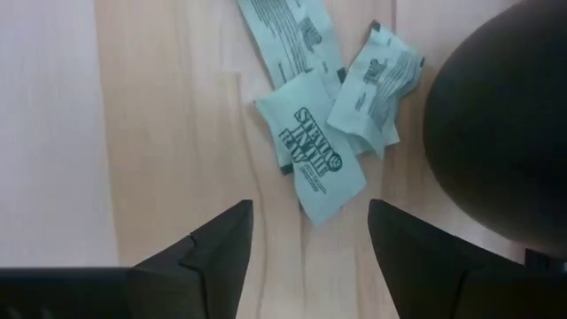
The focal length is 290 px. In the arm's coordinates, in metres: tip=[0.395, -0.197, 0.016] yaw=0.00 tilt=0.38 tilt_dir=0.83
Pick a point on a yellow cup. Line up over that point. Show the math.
Yellow cup: pixel (496, 125)
Spot straight below the gripper: (295, 197)
Offset right in the picture ≈ 0.059 m
Offset up in the picture ≈ 0.031 m
Picture right, in the arm's axes = (cos(yaw), sin(yaw)) = (cos(0.00), sin(0.00)) = (1.000, 0.000)
Picture up, in the arm's axes = (-sin(yaw), cos(yaw)) = (0.000, 1.000)
Move = offset right × picture right + offset up × picture up = 0.059 × (1.000, 0.000) + 0.031 × (0.000, 1.000) = (0.059, 0.031) m
New position = tip + move = (0.395, -0.197) + (0.059, 0.031) = (0.454, -0.166) m
Distance to move = √(0.059² + 0.031²) = 0.067 m
Already lined up (within 0.02 m)? 0.067 ≥ 0.02, so no
